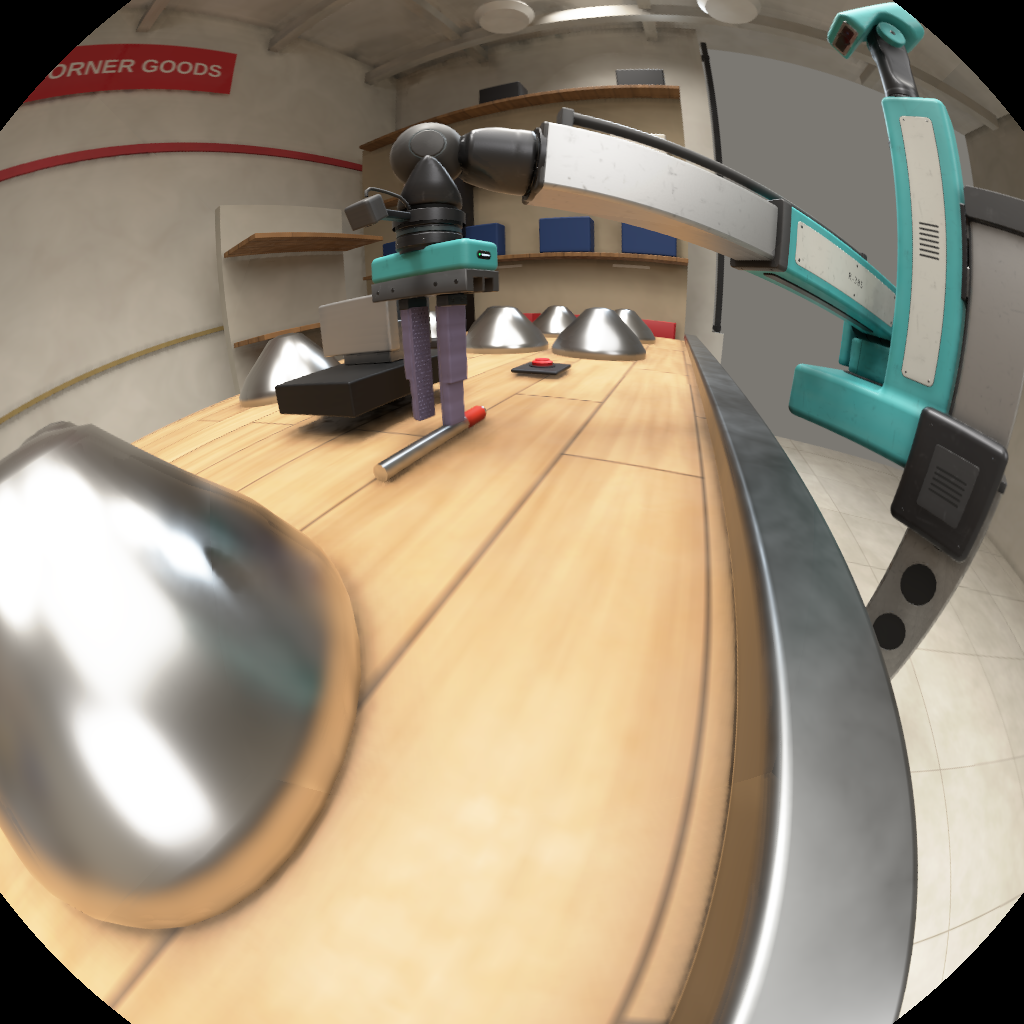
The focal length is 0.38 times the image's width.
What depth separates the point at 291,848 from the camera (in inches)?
2.94

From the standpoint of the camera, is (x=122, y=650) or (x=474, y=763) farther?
(x=474, y=763)

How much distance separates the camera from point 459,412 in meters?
0.372

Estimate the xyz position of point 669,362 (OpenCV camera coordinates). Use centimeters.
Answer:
(41.1, -39.0, 89.4)

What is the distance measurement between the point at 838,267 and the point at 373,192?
360.1 centimetres

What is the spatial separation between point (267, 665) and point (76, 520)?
0.263ft

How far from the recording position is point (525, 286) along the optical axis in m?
2.430

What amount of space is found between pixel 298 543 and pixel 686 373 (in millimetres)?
838

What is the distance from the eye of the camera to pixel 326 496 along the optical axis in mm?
286

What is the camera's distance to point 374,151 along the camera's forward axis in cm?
214.6

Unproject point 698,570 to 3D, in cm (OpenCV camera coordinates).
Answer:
(10.6, 3.3, 19.9)

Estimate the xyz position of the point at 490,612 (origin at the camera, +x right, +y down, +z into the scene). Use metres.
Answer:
(-0.010, 0.048, 0.179)

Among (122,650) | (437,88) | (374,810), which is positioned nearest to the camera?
(122,650)

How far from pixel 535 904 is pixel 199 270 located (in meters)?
3.066

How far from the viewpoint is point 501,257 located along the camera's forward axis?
2.243 m

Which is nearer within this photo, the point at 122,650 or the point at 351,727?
the point at 122,650

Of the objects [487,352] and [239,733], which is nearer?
[239,733]

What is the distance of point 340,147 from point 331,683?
4.118m

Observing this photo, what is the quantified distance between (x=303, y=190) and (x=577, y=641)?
366.2 cm

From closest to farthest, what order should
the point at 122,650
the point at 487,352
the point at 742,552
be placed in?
the point at 122,650, the point at 742,552, the point at 487,352

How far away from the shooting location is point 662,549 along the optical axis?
0.218m

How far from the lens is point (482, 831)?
0.091 meters

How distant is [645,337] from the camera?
1282mm
